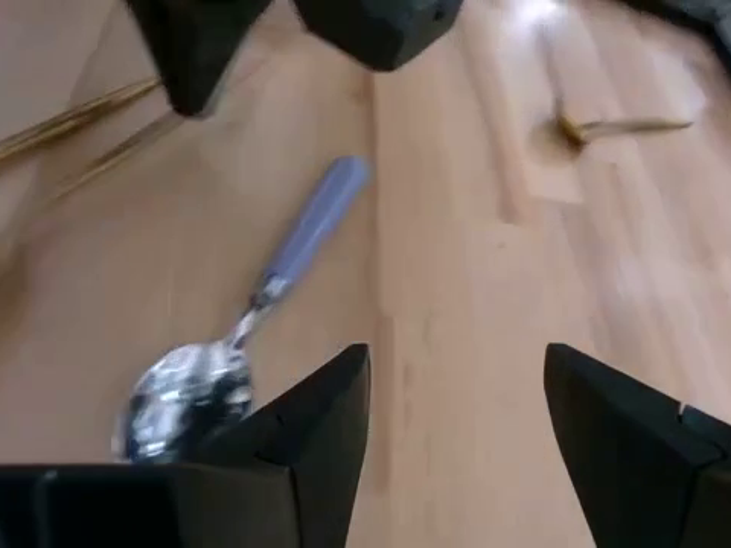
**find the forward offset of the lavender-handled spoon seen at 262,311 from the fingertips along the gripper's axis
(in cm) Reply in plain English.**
The approach-axis offset between the TCP and the lavender-handled spoon seen at 262,311 is 8.0 centimeters.

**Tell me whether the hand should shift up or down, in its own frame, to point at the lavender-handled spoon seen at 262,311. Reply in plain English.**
For pointing at the lavender-handled spoon seen at 262,311, the required vertical shift in the gripper's own frame is down.

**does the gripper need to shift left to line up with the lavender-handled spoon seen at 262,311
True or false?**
True

